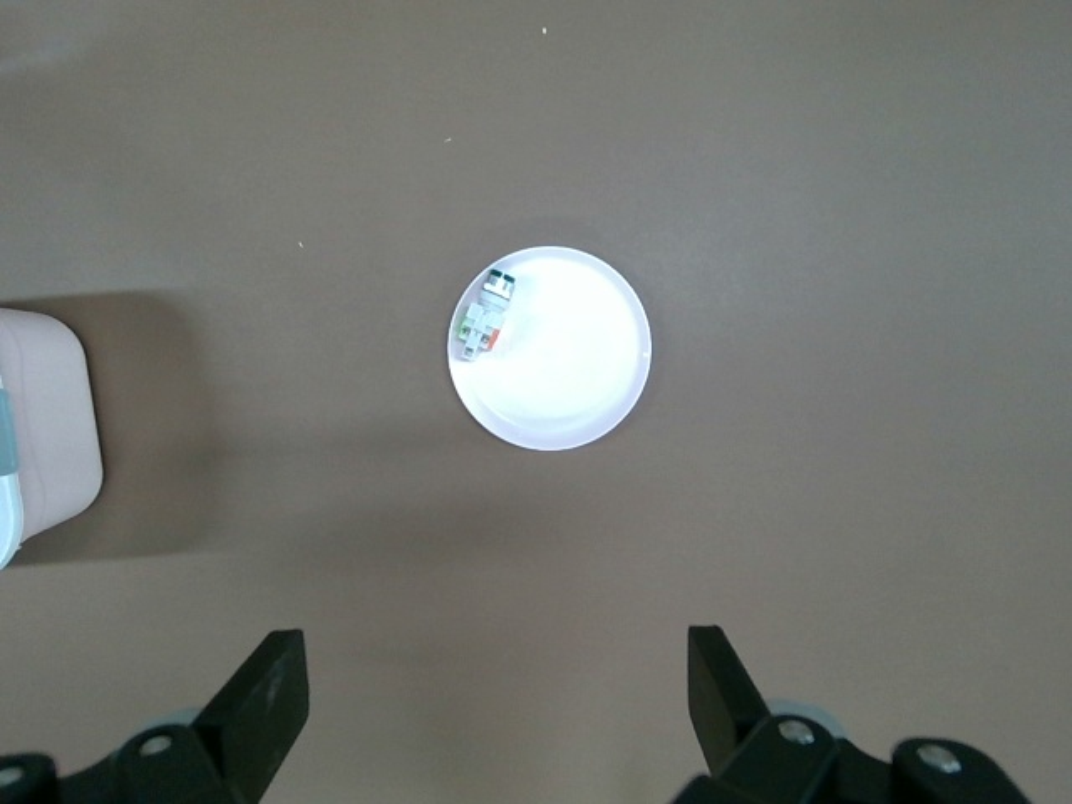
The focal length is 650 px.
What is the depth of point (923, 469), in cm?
61.0
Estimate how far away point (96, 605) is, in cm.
65.2
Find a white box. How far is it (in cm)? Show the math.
Position in the image: (51, 444)
Endpoints: (51, 319), (51, 526)
Size in the image = 526 - 319 = 207 px
True size: about 18.6 cm
Depth = focal length * true size / size in the image = 650 * 18.6 / 207 = 58.4 cm
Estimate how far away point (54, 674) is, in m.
0.661
